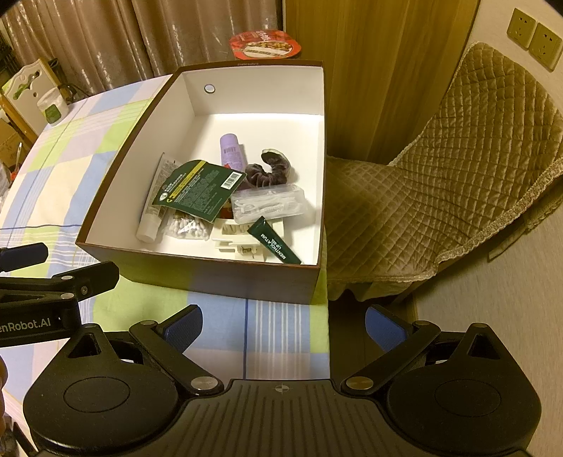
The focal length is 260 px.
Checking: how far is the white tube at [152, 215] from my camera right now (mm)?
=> 332mm.
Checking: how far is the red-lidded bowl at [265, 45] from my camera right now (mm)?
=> 445mm.
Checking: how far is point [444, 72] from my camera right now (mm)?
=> 575mm.
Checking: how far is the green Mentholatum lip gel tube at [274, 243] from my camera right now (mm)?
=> 296mm.
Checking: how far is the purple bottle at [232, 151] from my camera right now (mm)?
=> 382mm.
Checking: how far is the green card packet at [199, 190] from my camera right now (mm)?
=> 325mm.
